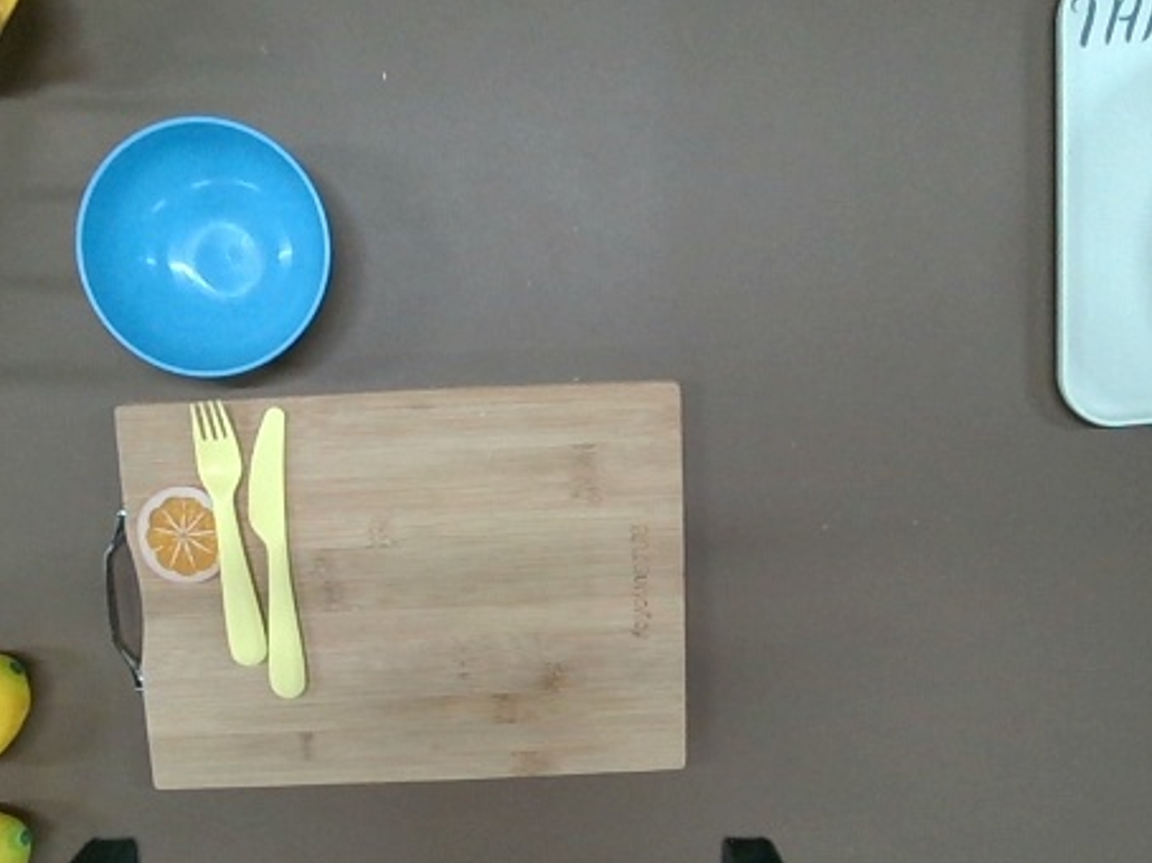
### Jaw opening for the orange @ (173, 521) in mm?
45 mm

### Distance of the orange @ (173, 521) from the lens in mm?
576 mm

